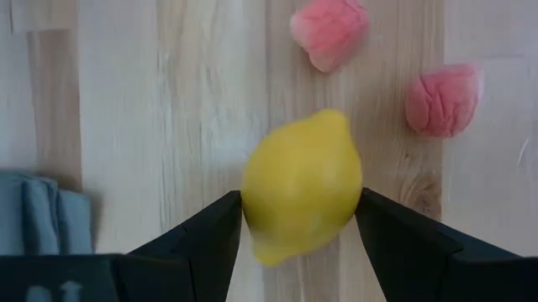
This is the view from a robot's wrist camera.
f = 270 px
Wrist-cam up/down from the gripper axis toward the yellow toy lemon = up
